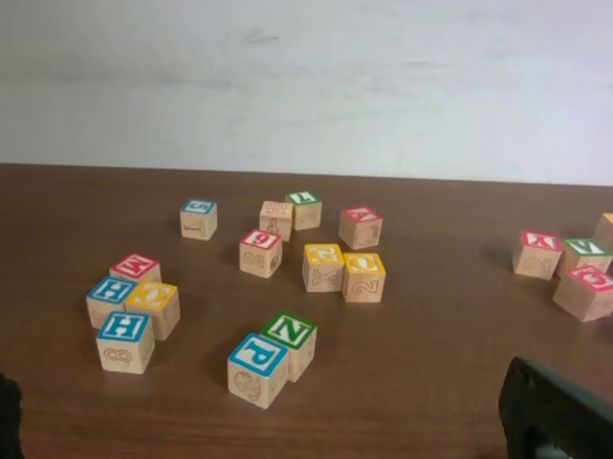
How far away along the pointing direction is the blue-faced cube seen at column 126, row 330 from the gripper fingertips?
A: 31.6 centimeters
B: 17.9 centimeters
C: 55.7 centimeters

B

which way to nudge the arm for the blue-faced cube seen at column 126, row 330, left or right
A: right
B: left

B

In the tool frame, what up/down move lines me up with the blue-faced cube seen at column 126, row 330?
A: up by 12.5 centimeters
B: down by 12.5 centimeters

B

